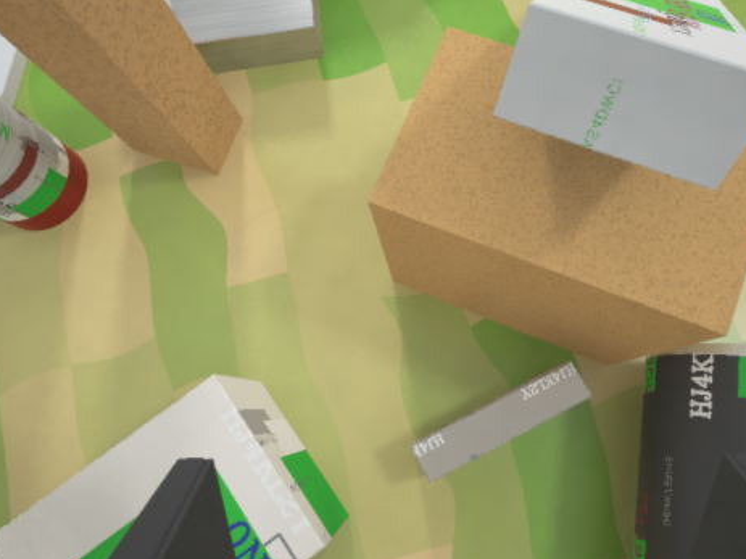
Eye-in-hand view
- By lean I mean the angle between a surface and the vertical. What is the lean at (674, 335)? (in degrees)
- 0 degrees
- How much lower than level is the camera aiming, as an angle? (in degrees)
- 74 degrees
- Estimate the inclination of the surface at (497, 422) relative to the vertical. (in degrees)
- 90 degrees
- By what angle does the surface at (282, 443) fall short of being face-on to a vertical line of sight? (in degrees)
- 90 degrees
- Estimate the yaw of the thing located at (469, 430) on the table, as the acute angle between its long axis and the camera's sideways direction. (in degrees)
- 27 degrees
